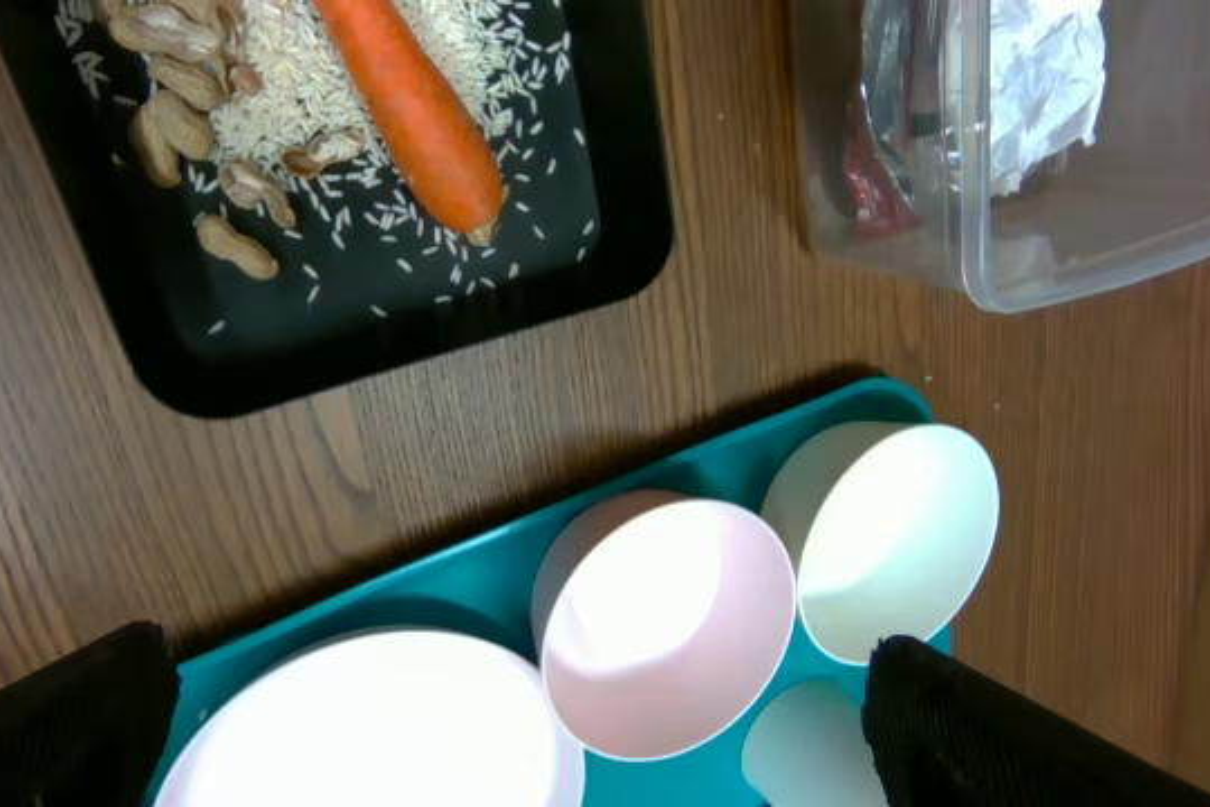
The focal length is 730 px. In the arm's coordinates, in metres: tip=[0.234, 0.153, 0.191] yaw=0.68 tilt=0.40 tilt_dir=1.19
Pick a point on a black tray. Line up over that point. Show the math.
Black tray: at (299, 344)
Where the gripper would land: (350, 383)
Error right in the picture ≈ -0.014 m
Error up in the picture ≈ 0.010 m
Picture right, in the arm's axes = (cos(yaw), sin(yaw)) = (cos(0.68), sin(0.68)) = (0.778, 0.629)
Picture up, in the arm's axes = (-sin(yaw), cos(yaw)) = (-0.629, 0.778)
Move = error right × picture right + error up × picture up = -0.014 × (0.778, 0.629) + 0.010 × (-0.629, 0.778) = (-0.017, -0.001) m
Target = tip + move = (0.234, 0.153) + (-0.017, -0.001) = (0.217, 0.152) m
Length of the move = √((-0.017)² + (-0.001)²) = 0.017 m
Already lined up (within 0.02 m)? 0.017 < 0.02, so yes
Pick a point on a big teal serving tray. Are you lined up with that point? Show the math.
Big teal serving tray: at (462, 590)
Where the gripper would land: (350, 383)
Error right in the picture ≈ 0.046 m
Error up in the picture ≈ -0.101 m
Picture right, in the arm's axes = (cos(yaw), sin(yaw)) = (cos(0.68), sin(0.68)) = (0.778, 0.629)
Picture up, in the arm's axes = (-sin(yaw), cos(yaw)) = (-0.629, 0.778)
Move = error right × picture right + error up × picture up = 0.046 × (0.778, 0.629) + (-0.101) × (-0.629, 0.778) = (0.099, -0.050) m
Target = tip + move = (0.234, 0.153) + (0.099, -0.050) = (0.333, 0.103) m
Length of the move = √(0.099² + (-0.050)²) = 0.111 m
Lined up (within 0.02 m)? 0.111 ≥ 0.02, so no
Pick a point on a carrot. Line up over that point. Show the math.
Carrot: at (442, 153)
Where the gripper would land: (350, 383)
Error right in the picture ≈ 0.033 m
Error up in the picture ≈ 0.075 m
Picture right, in the arm's axes = (cos(yaw), sin(yaw)) = (cos(0.68), sin(0.68)) = (0.778, 0.629)
Picture up, in the arm's axes = (-sin(yaw), cos(yaw)) = (-0.629, 0.778)
Move = error right × picture right + error up × picture up = 0.033 × (0.778, 0.629) + 0.075 × (-0.629, 0.778) = (-0.022, 0.079) m
Target = tip + move = (0.234, 0.153) + (-0.022, 0.079) = (0.212, 0.232) m
Length of the move = √((-0.022)² + 0.079²) = 0.082 m
Already lined up (within 0.02 m)? 0.082 ≥ 0.02, so no
